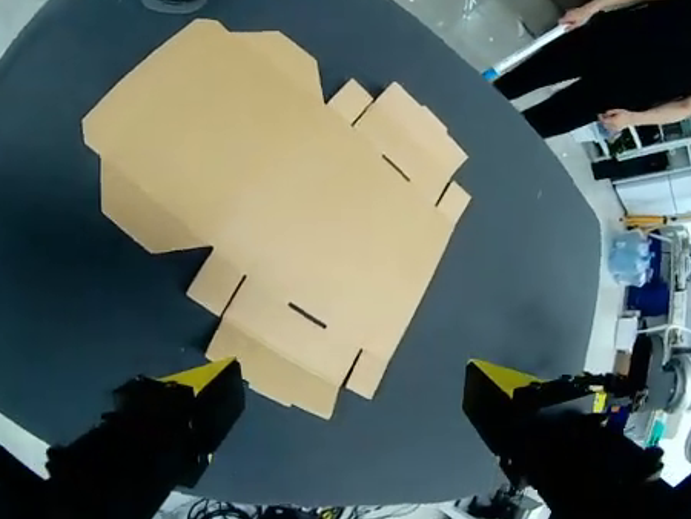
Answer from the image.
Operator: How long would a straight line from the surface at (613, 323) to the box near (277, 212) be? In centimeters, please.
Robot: 395 centimeters.
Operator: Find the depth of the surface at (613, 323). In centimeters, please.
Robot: 267 centimeters.
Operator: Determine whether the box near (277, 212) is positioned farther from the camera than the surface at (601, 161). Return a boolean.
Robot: False
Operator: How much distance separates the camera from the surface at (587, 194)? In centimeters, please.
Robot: 237 centimeters.
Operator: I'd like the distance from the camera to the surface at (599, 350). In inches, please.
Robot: 96 inches.
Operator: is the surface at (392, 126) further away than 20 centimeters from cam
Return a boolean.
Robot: True
